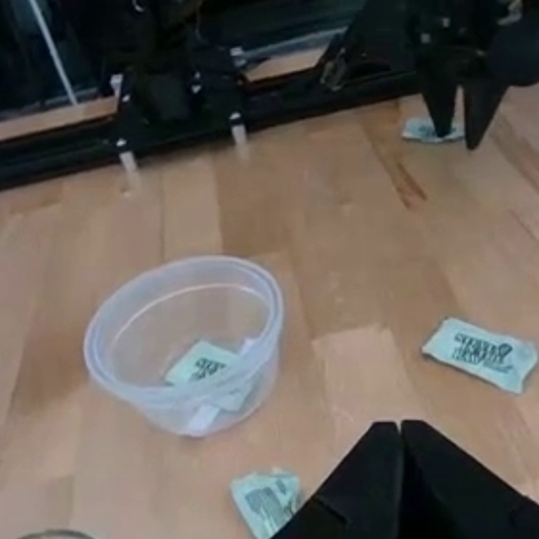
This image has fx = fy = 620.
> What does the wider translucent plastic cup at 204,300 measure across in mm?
roughly 100 millimetres
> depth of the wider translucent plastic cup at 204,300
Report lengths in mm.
roughly 366 millimetres
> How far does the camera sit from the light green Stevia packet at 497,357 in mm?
roughly 341 millimetres
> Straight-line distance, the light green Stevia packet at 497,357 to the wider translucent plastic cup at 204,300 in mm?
roughly 172 millimetres
